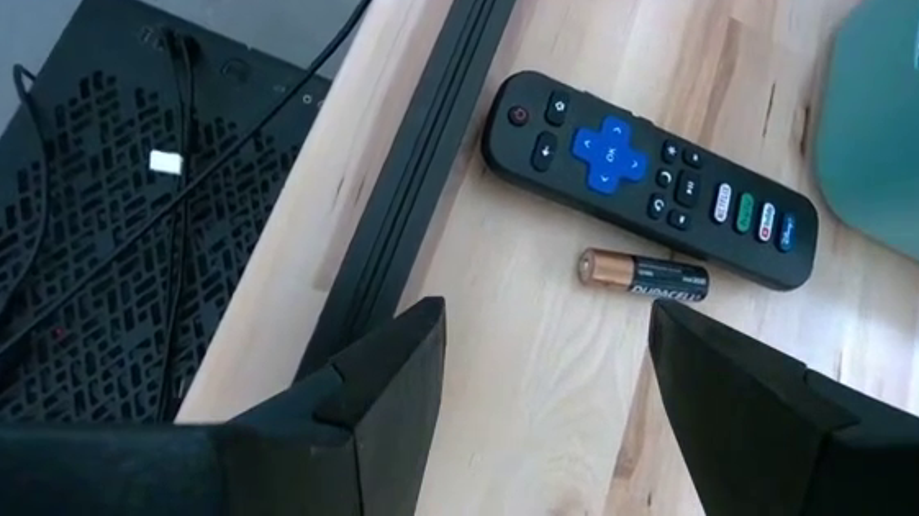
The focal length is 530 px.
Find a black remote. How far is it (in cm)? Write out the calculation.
Position in the image: (569, 146)
Edges: (634, 231), (674, 134)
Size in the image = √((674 − 634)² + (231 − 134)²) = 105 px
Actual size ≈ 3.9 cm
Distance = focal length × actual size / size in the image = 530 × 3.9 / 105 = 19.7 cm
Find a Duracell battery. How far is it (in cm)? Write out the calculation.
Position in the image: (664, 279)
Edges: (578, 265), (707, 286)
Size in the image = √((707 − 578)² + (286 − 265)²) = 131 px
Actual size ≈ 5.0 cm
Distance = focal length × actual size / size in the image = 530 × 5.0 / 131 = 20.2 cm
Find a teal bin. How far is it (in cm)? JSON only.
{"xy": [914, 140], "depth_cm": 18.2}
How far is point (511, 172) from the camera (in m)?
0.175
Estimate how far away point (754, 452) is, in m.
0.069
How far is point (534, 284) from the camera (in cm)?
18.8
